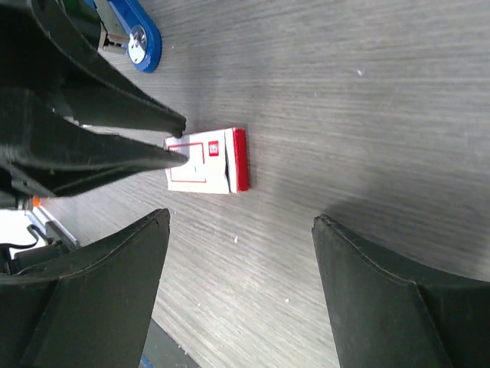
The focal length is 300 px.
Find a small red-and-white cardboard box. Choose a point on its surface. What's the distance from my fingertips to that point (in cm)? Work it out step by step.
Where the fingertips would meet: at (240, 220), depth ≈ 14.9 cm
Small red-and-white cardboard box: at (217, 166), depth ≈ 18.4 cm
Forward = object depth − fingertip depth = 18.4 − 14.9 = 3.5 cm
Right of the fingertips ≈ -1.5 cm
Down from the fingertips ≈ -2.8 cm
Distance = √(forward² + right² + down²) = √(3.5² + (-1.5)² + (-2.8)²) = 4.7 cm
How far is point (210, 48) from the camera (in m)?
0.191
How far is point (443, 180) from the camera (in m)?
0.113
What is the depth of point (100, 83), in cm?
14.4
